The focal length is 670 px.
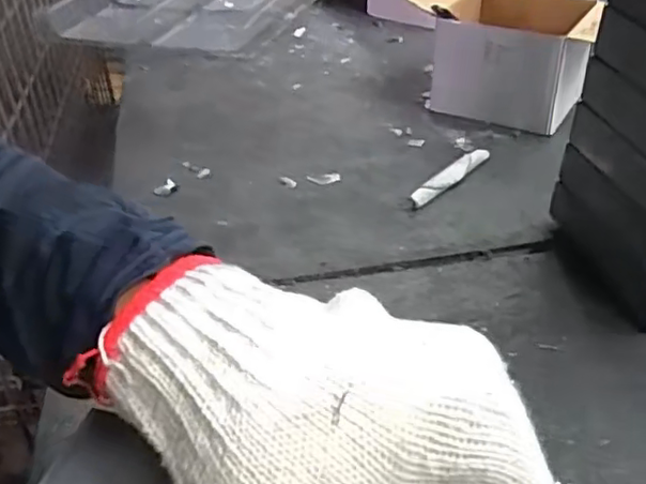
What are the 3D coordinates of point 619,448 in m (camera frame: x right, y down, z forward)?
(0.165, 0.115, 0.374)

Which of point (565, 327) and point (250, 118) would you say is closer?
point (565, 327)

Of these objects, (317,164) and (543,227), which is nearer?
(543,227)

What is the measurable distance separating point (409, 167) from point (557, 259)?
16.6cm

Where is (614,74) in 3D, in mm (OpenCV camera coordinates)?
(188, -108, 432)

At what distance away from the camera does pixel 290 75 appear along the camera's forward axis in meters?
0.793

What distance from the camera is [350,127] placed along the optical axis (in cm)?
68.7

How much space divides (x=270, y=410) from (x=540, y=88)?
0.566m

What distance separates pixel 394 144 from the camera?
0.663m

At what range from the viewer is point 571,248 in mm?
512

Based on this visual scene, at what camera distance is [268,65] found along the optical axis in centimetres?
81.6

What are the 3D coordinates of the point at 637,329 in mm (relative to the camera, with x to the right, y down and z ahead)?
(210, 58, 448)

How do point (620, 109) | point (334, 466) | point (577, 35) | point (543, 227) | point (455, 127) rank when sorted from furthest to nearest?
1. point (455, 127)
2. point (577, 35)
3. point (543, 227)
4. point (620, 109)
5. point (334, 466)

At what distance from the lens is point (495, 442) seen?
0.176 metres

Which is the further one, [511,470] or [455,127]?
[455,127]

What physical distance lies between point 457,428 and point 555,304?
0.326 m

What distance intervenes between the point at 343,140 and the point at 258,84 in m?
0.175

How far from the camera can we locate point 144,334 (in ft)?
0.645

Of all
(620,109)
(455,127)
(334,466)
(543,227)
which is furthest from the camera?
(455,127)

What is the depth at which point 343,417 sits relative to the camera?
17.4 centimetres

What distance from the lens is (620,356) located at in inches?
16.89

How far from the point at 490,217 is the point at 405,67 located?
1.084ft

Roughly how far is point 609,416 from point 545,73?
35.9 centimetres
